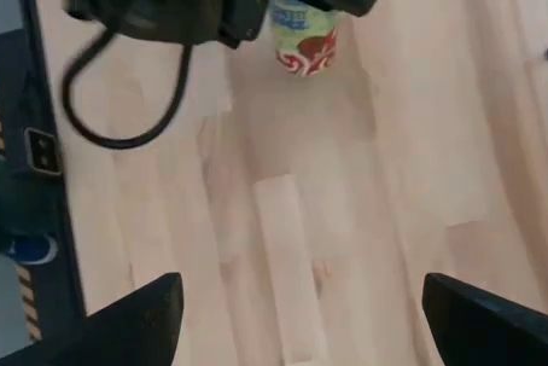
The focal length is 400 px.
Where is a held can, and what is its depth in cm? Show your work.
Location: (304, 44)
Endpoints: (274, 37), (335, 39)
Span in pixels = √((335 − 274)² + (39 − 37)²) = 61 px
Actual span ≈ 5.3 cm
Distance from the camera = focal length × actual span ÷ span in pixels = 400 × 5.3 ÷ 61 = 34.8 cm
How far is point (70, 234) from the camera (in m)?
0.415
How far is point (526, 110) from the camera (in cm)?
39.6
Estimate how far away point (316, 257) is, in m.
0.401
